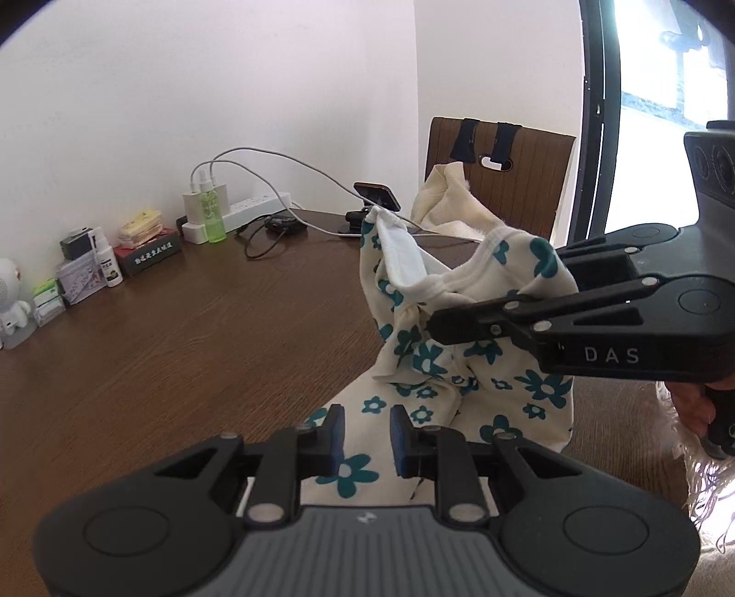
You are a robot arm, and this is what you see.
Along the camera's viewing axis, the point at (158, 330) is 31.4 centimetres out.
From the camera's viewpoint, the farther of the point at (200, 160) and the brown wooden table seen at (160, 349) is the point at (200, 160).
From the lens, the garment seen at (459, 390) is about 19.1 centimetres away.
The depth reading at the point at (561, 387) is 14.5 centimetres.
